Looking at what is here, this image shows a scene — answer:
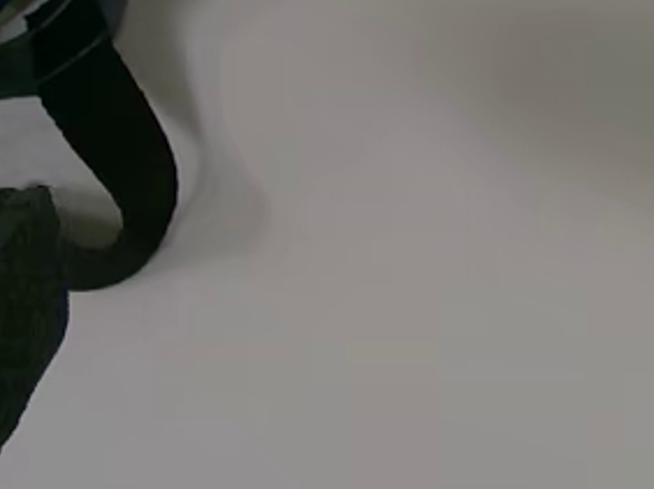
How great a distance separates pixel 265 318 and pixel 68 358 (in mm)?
62

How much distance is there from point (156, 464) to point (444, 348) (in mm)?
85

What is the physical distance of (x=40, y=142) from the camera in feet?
0.966

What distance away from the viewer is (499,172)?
0.780 ft

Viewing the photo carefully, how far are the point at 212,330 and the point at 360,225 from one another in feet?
0.165

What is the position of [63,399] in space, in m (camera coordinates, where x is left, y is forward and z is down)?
(0.073, 0.273, 0.043)

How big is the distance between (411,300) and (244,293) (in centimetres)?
4.8

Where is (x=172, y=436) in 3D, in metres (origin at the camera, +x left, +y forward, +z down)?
(0.040, 0.258, 0.051)

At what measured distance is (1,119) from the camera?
30.2 centimetres

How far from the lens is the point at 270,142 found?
0.870ft

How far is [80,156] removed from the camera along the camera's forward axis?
10.26 inches

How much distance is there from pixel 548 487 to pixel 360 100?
11.4cm

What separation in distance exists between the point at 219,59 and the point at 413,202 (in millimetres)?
79

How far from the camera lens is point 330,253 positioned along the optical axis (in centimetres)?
25.1

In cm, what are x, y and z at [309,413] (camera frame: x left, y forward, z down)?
(0.4, 24.5, 4.3)

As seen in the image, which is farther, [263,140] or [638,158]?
[263,140]

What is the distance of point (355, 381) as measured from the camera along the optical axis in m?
0.242

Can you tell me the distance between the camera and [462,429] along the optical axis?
0.751 ft

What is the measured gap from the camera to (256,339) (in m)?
0.254
